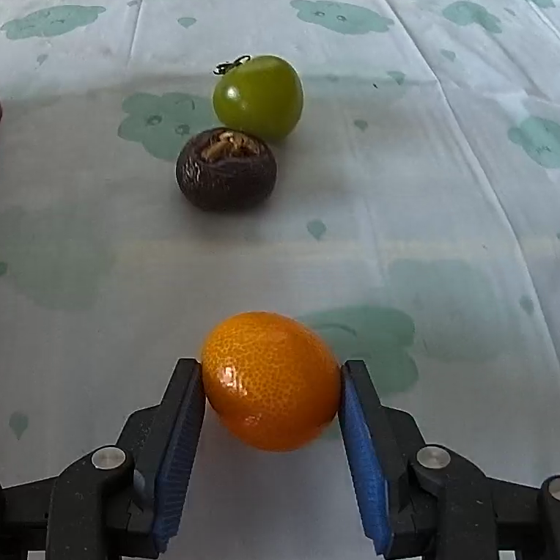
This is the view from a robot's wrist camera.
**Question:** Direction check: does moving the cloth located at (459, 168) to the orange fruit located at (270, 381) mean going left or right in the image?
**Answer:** left

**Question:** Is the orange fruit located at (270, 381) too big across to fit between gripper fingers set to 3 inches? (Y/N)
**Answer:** N.

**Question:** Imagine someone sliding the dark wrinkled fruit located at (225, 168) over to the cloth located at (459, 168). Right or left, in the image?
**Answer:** right

